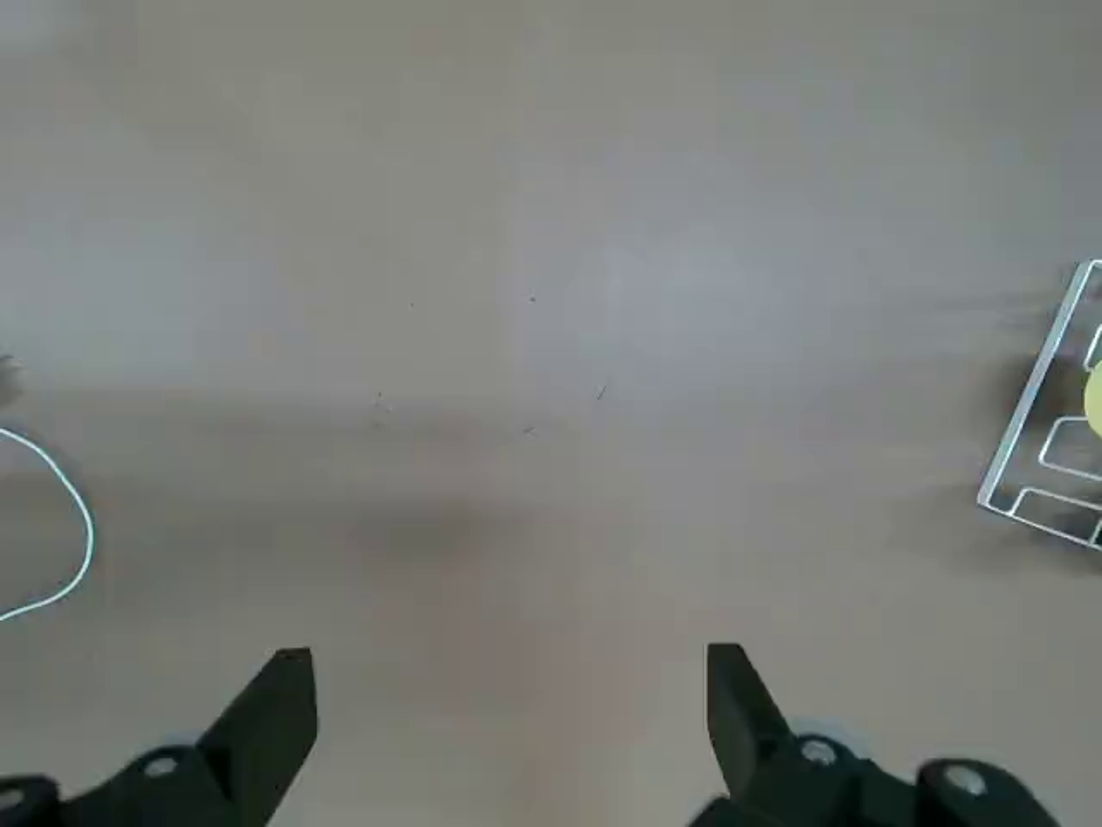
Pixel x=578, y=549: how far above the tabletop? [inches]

0.0 inches

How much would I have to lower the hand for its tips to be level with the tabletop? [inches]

16.7 inches

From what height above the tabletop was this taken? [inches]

22.6 inches

